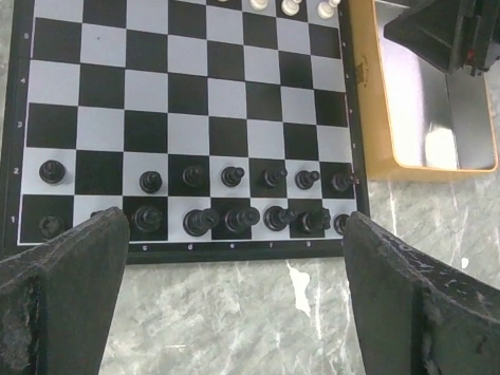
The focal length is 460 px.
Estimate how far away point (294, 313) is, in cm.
36.0
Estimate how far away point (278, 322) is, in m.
0.354
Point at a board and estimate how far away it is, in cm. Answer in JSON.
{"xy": [168, 80], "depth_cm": 34.8}
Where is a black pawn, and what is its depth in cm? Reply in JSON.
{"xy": [53, 170], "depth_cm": 29.4}
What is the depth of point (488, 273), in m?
0.441
